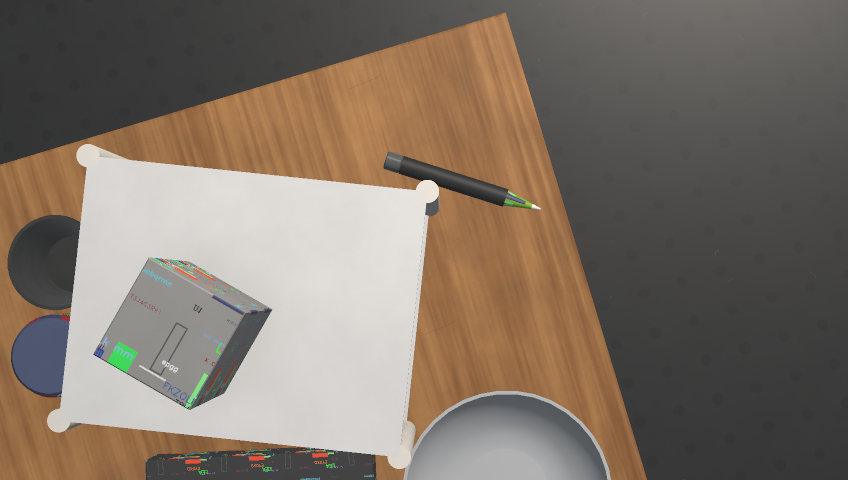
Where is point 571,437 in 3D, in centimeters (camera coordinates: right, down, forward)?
(13.0, 17.4, 172.8)

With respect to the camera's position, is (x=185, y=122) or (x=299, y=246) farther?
(x=185, y=122)

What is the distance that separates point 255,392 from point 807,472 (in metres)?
1.12

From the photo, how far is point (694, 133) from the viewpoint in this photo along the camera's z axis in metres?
2.42

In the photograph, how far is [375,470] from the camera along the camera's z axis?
1737 mm

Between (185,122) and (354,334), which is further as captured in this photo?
(185,122)

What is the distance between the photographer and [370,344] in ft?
4.85

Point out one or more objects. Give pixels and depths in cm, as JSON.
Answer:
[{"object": "marker", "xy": [454, 181], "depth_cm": 174.2}]

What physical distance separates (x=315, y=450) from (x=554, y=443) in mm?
212

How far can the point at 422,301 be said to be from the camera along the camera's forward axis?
1.76m

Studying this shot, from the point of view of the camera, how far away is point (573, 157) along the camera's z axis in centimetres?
242.4

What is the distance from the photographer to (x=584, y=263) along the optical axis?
242.0 centimetres

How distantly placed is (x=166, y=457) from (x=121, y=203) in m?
0.32

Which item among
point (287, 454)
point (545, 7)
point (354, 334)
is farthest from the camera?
point (545, 7)

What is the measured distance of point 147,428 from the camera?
147.9 cm

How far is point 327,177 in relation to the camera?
1760 mm

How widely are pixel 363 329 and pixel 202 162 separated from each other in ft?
1.14

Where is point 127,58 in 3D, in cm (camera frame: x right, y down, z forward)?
(-36.7, -22.4, 243.1)
